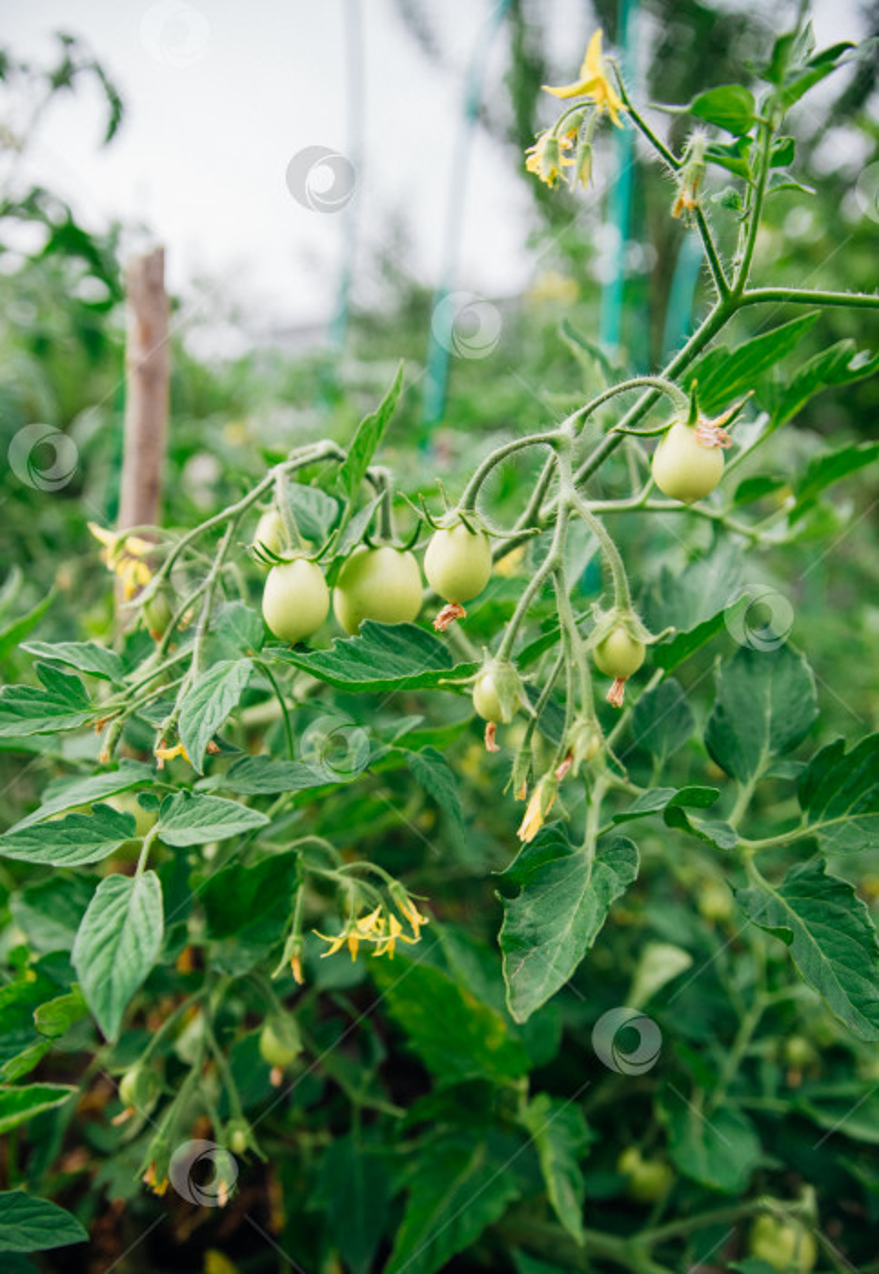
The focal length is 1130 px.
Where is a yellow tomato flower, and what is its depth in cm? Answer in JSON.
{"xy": [594, 82], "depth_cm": 34.8}
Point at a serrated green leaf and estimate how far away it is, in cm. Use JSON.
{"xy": [557, 912], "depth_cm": 36.5}
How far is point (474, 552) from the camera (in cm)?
38.5
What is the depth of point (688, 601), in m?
0.489
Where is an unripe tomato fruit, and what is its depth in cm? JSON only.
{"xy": [377, 588], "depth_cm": 41.0}
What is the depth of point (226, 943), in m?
0.462
